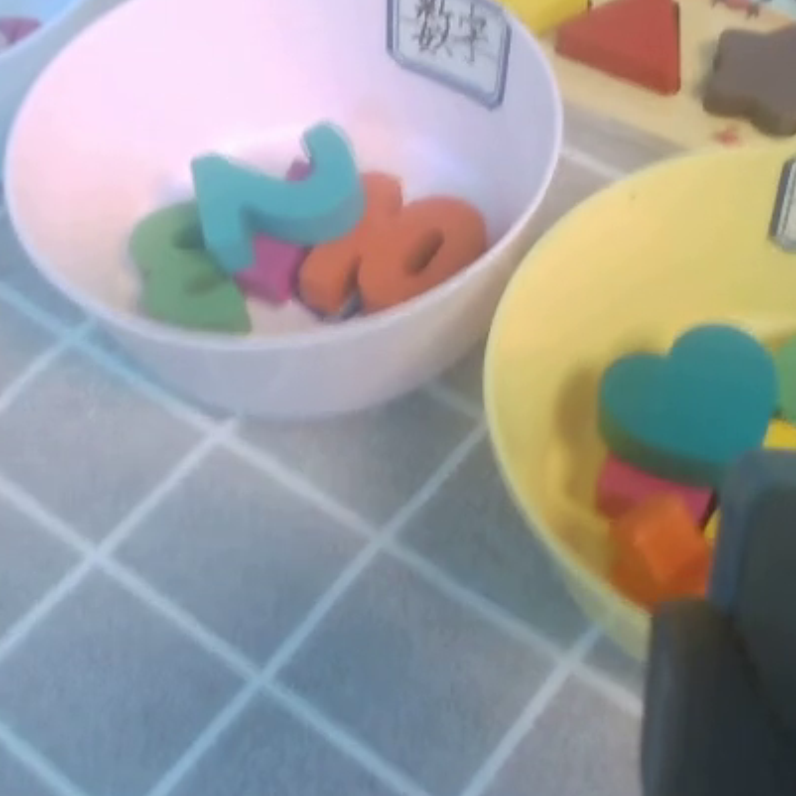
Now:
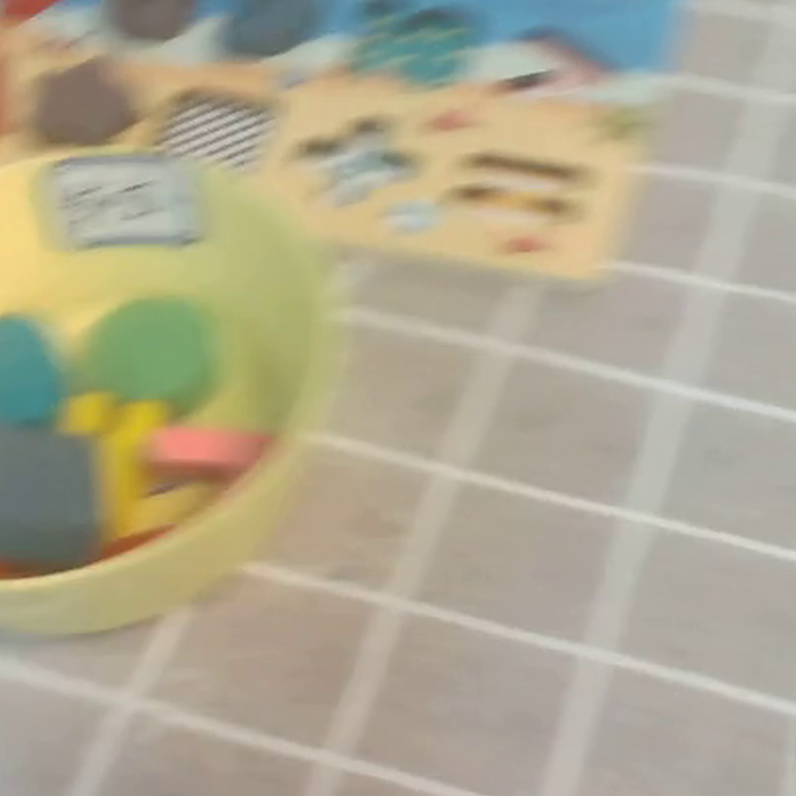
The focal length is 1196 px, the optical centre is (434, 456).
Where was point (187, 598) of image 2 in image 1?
out of view
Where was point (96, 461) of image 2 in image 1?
out of view
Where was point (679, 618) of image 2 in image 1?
out of view
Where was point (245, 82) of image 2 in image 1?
out of view
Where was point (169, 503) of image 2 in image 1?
out of view
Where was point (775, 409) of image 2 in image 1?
out of view
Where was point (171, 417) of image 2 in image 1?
out of view
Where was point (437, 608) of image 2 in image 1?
out of view
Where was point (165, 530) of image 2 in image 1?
out of view
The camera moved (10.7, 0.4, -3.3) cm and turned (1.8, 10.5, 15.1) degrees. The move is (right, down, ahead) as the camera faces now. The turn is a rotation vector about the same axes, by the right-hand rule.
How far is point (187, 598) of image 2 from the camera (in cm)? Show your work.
In image 1: out of view, so can't triangulate
Estimated depth ≈ 27.0 cm
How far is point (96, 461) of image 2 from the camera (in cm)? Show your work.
In image 1: out of view, so can't triangulate
Estimated depth ≈ 26.6 cm
